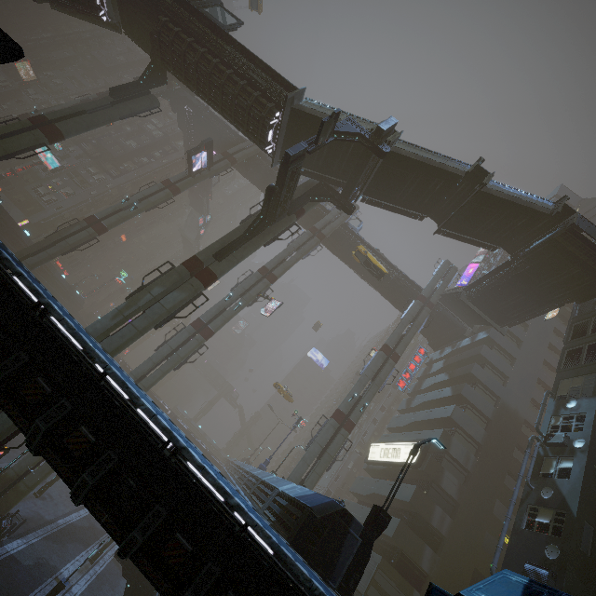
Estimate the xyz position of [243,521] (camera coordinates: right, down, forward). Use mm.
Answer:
(-1495, 6148, 8180)

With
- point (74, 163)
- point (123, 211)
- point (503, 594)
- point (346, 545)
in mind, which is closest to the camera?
point (503, 594)

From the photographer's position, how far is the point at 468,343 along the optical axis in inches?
1499

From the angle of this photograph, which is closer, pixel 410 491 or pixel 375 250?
pixel 410 491

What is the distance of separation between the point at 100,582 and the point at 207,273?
27795 millimetres

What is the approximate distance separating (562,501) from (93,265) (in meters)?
85.7

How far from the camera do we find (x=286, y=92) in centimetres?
1967

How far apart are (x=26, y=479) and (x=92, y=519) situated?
16101mm

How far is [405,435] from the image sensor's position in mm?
33781

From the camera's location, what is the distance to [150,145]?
60375mm

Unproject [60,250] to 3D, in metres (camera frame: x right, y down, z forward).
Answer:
(-22.27, -4.40, 27.89)

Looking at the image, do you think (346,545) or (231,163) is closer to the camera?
(346,545)

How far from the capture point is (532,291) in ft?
84.9

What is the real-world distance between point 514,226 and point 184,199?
6935cm

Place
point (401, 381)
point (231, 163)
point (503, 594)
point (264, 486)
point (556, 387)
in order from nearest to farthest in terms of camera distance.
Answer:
point (503, 594)
point (264, 486)
point (556, 387)
point (231, 163)
point (401, 381)

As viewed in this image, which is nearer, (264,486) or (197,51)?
(264,486)

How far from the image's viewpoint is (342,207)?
23719 millimetres

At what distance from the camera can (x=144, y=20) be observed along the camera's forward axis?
76.1 feet

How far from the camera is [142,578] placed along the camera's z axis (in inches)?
754

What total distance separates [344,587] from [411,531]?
18.4 meters

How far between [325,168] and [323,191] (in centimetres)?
178

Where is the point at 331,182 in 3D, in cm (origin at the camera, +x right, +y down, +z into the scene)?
(274, -960, 2469)

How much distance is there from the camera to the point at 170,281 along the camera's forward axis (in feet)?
58.5
